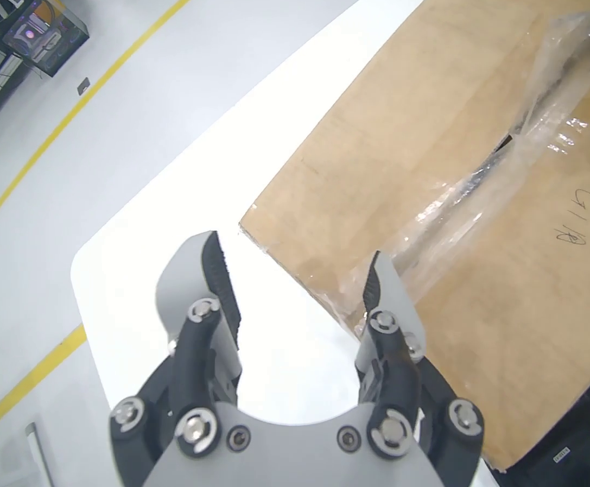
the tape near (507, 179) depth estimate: 16.0 centimeters
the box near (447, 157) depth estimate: 17.5 centimeters
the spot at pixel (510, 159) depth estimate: 16.2 centimeters
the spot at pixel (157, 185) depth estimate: 48.3 centimeters
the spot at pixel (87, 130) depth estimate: 170.6 centimeters
